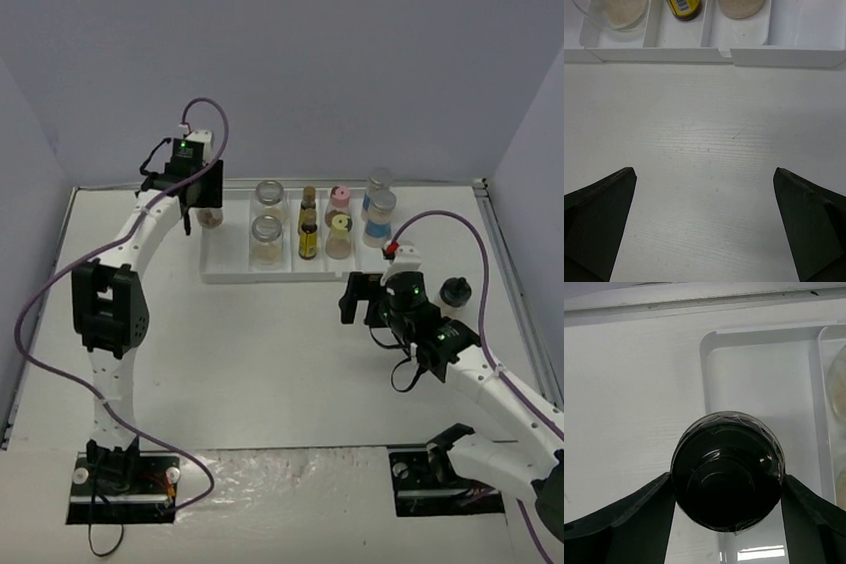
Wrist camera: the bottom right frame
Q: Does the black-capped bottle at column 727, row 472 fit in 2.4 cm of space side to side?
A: no
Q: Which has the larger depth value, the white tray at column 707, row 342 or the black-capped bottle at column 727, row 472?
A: the white tray
